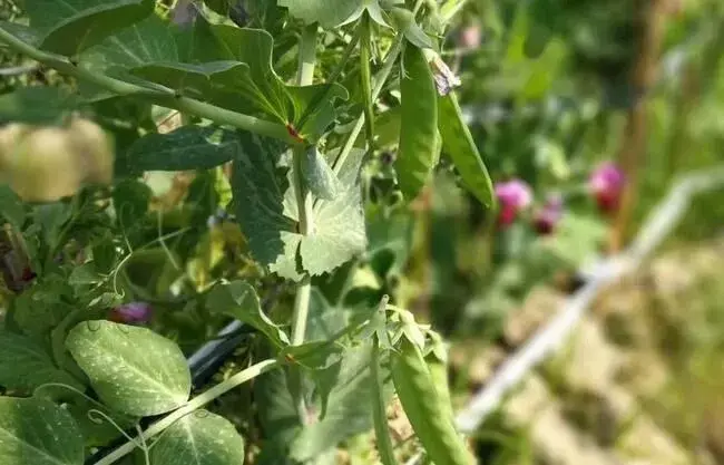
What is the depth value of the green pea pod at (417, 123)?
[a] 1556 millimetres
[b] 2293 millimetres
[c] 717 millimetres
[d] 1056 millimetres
c
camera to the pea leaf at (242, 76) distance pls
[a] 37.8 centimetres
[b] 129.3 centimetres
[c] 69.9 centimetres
c
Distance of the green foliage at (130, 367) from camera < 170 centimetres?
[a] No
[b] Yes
b
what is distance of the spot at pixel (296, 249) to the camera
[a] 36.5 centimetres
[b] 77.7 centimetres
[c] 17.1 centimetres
b
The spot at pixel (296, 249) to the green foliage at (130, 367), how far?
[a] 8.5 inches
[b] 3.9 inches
b
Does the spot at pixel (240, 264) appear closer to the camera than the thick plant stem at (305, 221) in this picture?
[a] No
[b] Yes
a
